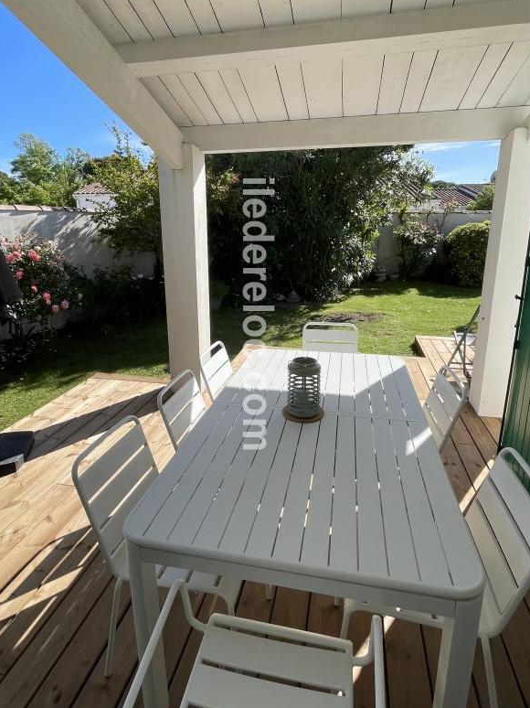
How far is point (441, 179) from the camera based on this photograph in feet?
56.8

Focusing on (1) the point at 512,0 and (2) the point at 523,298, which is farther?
(2) the point at 523,298

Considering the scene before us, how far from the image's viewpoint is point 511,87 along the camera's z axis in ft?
8.33

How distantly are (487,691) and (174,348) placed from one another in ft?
10.2

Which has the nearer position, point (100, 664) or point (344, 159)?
point (100, 664)

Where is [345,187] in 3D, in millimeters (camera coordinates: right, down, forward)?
(1534, -3212, 7423)

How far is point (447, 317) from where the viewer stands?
6728mm

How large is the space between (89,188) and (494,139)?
9.77 meters

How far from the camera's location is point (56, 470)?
2.75 meters

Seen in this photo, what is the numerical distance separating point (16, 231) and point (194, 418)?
15.6ft

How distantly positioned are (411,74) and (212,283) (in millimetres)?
5300

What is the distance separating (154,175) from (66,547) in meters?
4.98

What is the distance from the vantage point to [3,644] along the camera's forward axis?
66.8 inches

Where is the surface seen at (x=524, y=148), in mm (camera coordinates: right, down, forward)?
(1888, -1511, 2825)

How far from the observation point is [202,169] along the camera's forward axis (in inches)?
133

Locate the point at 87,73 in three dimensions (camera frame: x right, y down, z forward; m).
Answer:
(-0.89, -1.41, 1.87)

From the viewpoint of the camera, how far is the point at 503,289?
3229 millimetres

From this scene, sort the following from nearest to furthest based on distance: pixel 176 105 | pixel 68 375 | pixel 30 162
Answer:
1. pixel 176 105
2. pixel 68 375
3. pixel 30 162

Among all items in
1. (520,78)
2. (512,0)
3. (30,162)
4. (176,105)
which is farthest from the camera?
(30,162)

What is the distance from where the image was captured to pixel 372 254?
334 inches

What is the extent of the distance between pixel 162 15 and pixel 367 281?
8049 mm

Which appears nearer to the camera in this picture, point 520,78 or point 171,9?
point 171,9

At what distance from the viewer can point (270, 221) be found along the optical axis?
7.23 m
